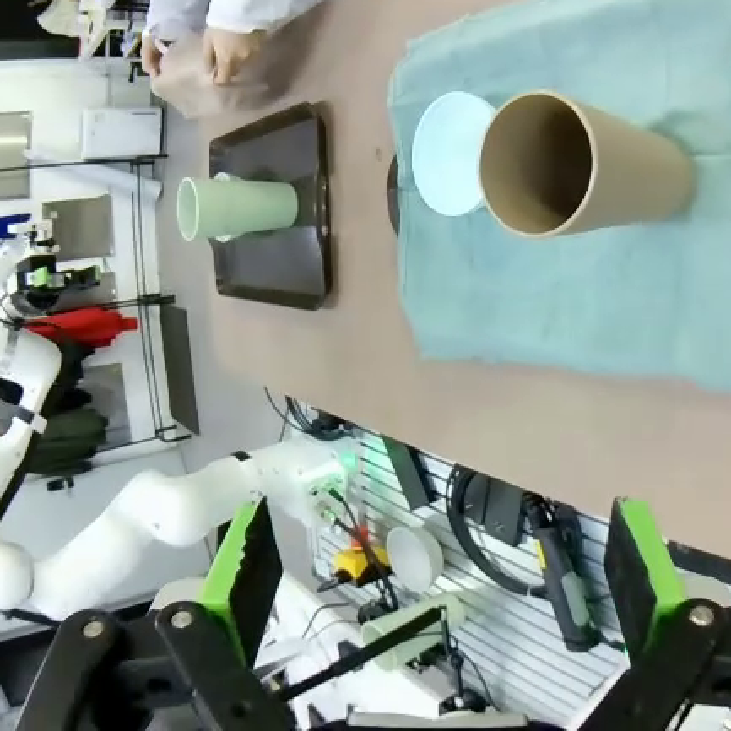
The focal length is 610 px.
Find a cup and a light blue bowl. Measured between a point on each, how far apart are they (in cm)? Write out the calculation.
Cup: at (566, 166), depth ≈ 42.4 cm
Light blue bowl: at (449, 135), depth ≈ 54.1 cm
Gap across the image ≈ 10.2 cm
Depth gap = 54.1 - 42.4 = 11.7 cm
Straight-line distance = sqrt(gap across the image^2 + depth gap^2) = sqrt(10.2^2 + 11.7^2) = 15.5 cm
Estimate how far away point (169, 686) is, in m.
0.083
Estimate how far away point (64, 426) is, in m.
3.598
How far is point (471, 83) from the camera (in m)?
0.554
